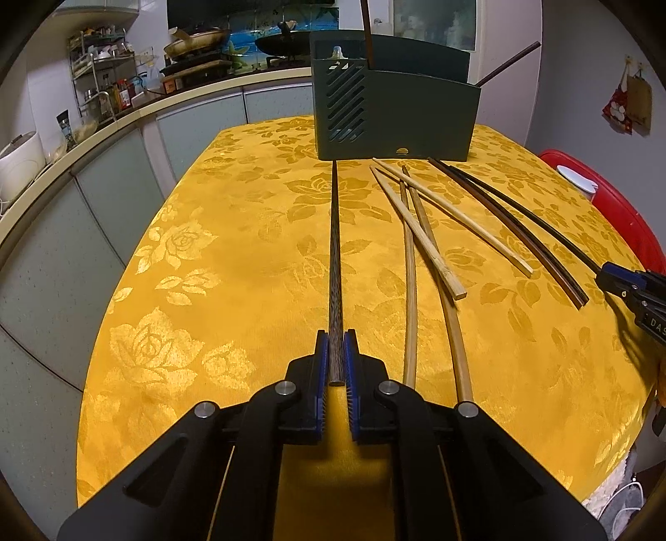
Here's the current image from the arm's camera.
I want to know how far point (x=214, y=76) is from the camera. 74.9cm
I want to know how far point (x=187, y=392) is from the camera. 11.0cm
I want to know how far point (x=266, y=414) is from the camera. 6.3cm
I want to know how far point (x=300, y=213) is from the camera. 21.1cm
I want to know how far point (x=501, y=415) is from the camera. 9.5cm
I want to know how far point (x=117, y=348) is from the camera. 12.3cm
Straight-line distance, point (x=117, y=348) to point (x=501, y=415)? 23.4cm
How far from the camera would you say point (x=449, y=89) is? 21.9cm
